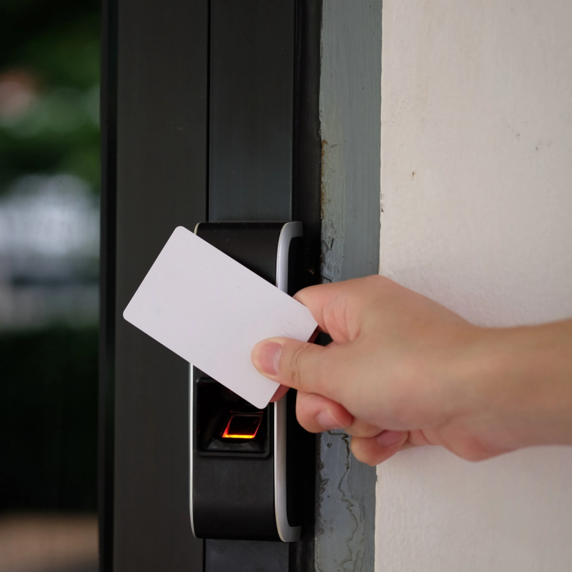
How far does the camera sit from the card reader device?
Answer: 41.2 centimetres.
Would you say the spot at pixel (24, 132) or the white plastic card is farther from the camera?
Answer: The spot at pixel (24, 132).
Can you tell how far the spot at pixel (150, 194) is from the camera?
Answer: 45.3 centimetres.
